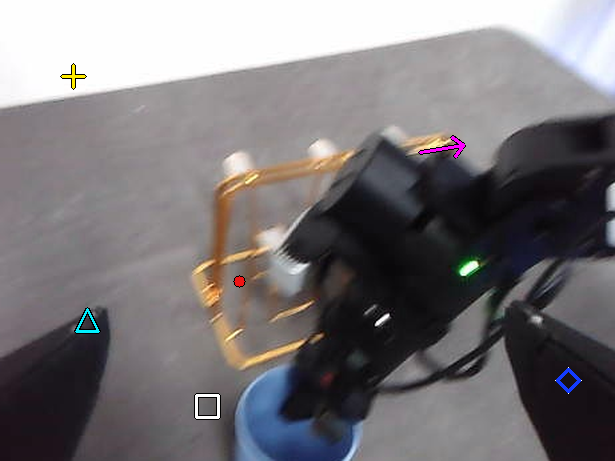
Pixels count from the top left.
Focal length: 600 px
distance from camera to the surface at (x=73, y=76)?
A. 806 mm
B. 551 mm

A

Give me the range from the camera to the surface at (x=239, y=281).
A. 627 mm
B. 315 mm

A

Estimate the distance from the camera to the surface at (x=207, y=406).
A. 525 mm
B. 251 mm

A

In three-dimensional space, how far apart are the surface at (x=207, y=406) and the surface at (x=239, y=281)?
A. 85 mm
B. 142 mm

B

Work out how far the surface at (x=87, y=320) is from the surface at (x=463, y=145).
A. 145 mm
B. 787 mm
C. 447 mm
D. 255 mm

B

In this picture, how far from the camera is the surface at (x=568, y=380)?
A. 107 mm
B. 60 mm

A

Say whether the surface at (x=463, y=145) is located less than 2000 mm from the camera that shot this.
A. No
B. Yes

B

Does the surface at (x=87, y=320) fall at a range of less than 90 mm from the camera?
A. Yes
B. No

B

